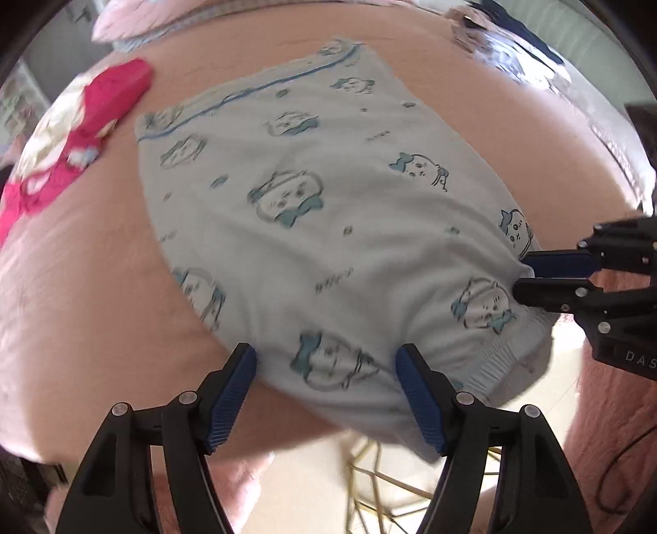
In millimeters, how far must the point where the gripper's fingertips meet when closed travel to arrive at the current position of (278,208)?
81

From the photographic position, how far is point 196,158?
0.164 meters

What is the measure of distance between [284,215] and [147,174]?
0.163m

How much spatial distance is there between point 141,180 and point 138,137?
0.087 meters

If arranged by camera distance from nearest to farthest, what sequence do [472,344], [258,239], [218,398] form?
[218,398] → [472,344] → [258,239]

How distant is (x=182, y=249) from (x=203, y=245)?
17 mm

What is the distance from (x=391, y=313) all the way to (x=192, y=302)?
0.380ft

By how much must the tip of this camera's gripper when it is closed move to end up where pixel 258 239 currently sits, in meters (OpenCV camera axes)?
(-0.036, -0.057, 0.003)

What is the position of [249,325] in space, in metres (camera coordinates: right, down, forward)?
(-0.038, 0.023, 0.120)

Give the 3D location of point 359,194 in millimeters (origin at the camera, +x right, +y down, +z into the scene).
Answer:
(20, -49, 138)

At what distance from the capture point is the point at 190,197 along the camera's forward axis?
0.151 meters

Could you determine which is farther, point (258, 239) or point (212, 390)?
point (258, 239)

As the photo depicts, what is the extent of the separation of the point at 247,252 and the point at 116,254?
0.440 ft

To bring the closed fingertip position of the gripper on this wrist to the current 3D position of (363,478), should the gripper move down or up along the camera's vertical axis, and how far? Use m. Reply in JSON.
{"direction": "down", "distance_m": 0.451}

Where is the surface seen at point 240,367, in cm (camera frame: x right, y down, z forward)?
(-3.2, 3.3, 8.9)

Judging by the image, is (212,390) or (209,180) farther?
(209,180)

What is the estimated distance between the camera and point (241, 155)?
16.0 cm

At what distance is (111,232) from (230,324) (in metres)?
0.162

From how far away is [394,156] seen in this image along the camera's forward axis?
146mm

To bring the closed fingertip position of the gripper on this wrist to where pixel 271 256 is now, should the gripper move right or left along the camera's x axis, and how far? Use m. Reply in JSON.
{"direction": "left", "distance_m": 0.028}

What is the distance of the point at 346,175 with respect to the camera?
0.141 m

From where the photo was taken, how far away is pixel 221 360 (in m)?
0.135

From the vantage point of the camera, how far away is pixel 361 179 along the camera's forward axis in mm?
139

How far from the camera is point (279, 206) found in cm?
13.9

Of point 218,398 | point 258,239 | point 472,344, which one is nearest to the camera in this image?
point 218,398

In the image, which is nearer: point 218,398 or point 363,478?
point 218,398

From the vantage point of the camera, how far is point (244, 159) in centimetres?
15.8
